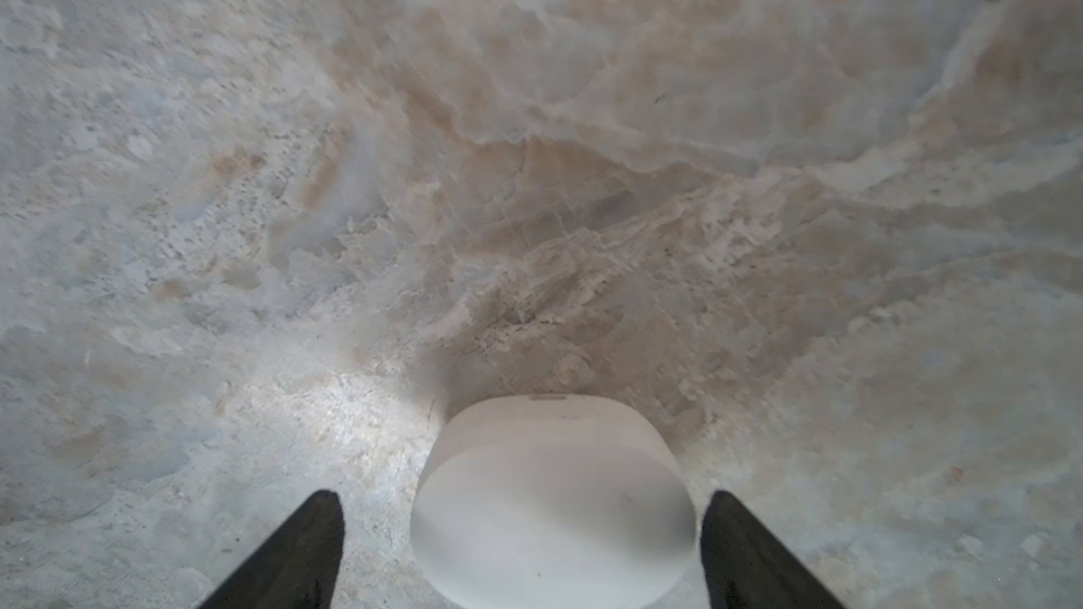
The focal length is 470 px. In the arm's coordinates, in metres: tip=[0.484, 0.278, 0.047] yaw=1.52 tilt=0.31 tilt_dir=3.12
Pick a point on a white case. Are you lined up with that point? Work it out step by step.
White case: pixel (552, 514)
Spot straight below the gripper: (517, 512)
Gap right in the image: about 0.007 m
Gap up in the image: about 0.001 m
Image right, in the arm's axes = (cos(yaw), sin(yaw)) = (cos(1.52), sin(1.52)) = (0.051, 0.999)
Image up, in the arm's axes = (-sin(yaw), cos(yaw)) = (-0.999, 0.051)
Move = gap right * image right + gap up * image up = 0.007 * (0.051, 0.999) + 0.001 * (-0.999, 0.051) = (-0.001, 0.007) m
New position = tip + move = (0.484, 0.278) + (-0.001, 0.007) = (0.483, 0.285) m
Length of the move = sqrt((-0.001)^2 + 0.007^2) = 0.007 m
Lined up (within 0.02 m)? 0.007 < 0.02, so yes
